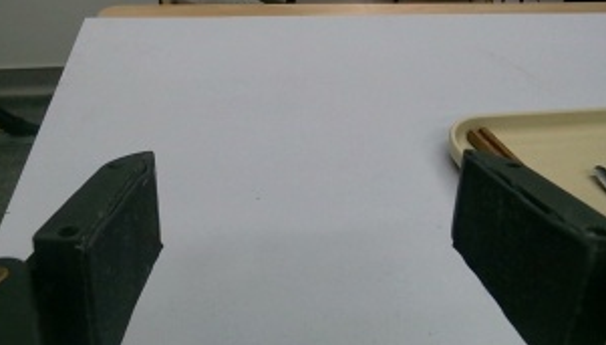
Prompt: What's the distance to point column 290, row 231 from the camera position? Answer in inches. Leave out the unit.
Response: 8.1

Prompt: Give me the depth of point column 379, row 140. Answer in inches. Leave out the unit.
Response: 10.7

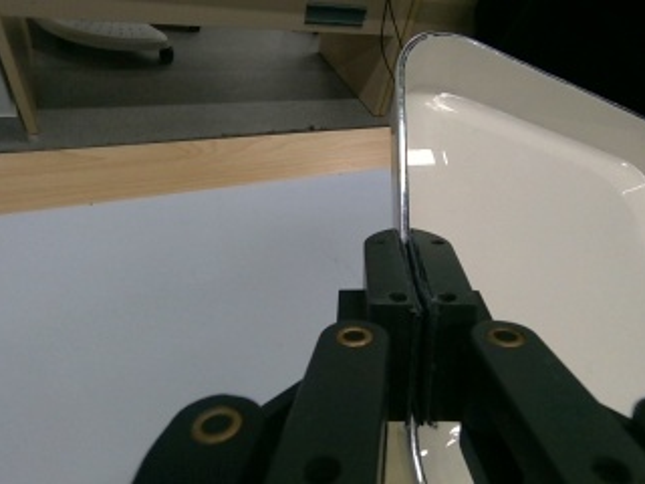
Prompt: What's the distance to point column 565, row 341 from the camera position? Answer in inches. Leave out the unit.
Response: 6.7

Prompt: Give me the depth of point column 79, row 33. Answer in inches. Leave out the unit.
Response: 60.4

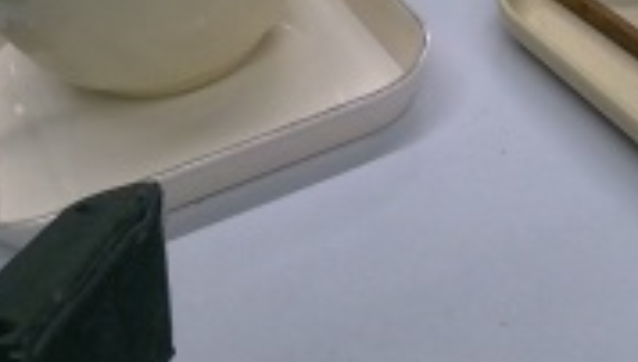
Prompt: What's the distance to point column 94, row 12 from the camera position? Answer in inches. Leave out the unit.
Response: 8.6

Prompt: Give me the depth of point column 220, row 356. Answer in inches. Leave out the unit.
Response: 7.4

